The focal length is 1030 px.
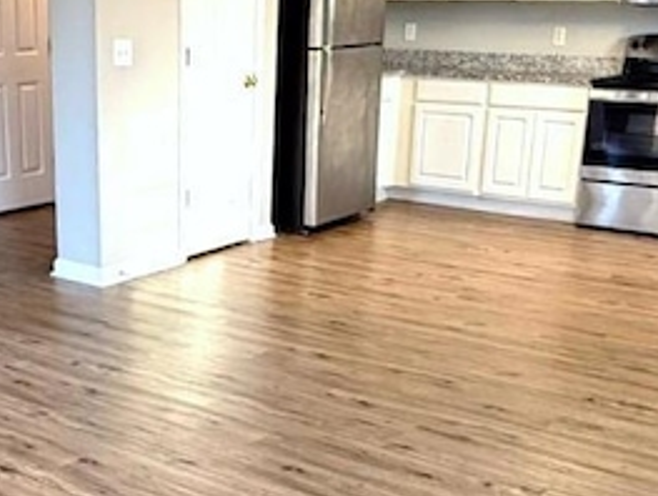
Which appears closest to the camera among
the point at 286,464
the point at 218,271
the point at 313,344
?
the point at 286,464

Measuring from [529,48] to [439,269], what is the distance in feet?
7.79

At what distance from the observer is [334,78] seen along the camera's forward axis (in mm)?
6350

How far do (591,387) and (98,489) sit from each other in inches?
79.4

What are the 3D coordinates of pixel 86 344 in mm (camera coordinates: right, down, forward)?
(-1023, 403, 4265)

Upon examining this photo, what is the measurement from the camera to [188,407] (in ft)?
12.0

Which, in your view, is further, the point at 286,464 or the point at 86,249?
the point at 86,249

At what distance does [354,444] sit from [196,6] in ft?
9.59

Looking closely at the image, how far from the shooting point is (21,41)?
6598mm

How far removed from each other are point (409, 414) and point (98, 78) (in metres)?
2.32

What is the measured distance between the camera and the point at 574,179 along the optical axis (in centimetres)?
696

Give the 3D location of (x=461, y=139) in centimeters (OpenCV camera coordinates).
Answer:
(87, -71, 730)

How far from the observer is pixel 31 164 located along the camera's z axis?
22.4 feet

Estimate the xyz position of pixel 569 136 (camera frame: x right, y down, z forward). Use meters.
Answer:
(1.49, -0.68, 6.95)

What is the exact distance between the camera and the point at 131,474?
10.1 ft

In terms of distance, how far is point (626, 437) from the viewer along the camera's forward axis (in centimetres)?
362

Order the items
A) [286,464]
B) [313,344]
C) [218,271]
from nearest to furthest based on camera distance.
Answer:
[286,464], [313,344], [218,271]

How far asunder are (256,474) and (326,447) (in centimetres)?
32

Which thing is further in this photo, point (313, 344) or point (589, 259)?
point (589, 259)

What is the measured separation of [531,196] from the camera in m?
7.14

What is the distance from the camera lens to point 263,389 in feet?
12.7

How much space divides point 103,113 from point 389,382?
6.60 ft

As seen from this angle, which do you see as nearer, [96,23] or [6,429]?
[6,429]
